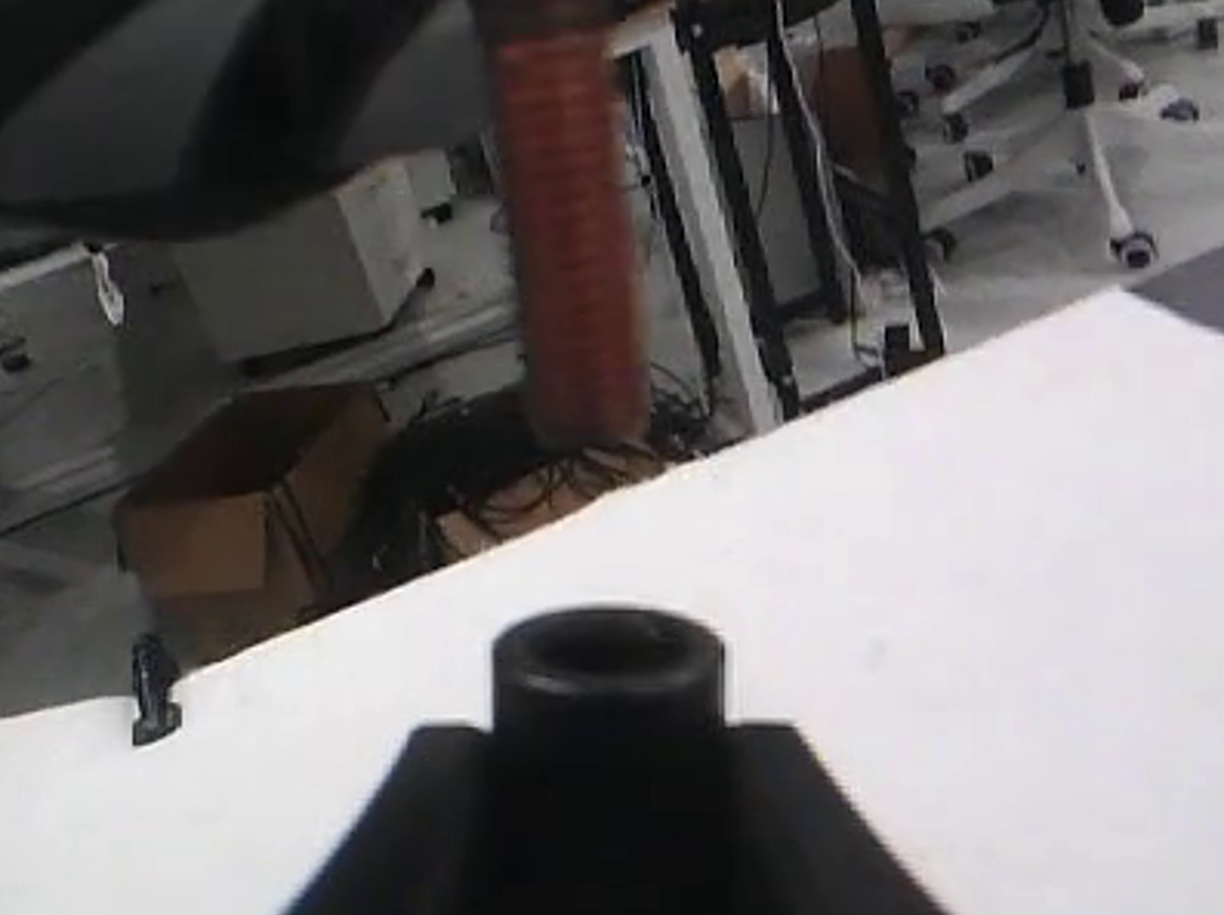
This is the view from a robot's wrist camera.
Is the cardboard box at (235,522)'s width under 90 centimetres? yes
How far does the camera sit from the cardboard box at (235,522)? 2070 millimetres
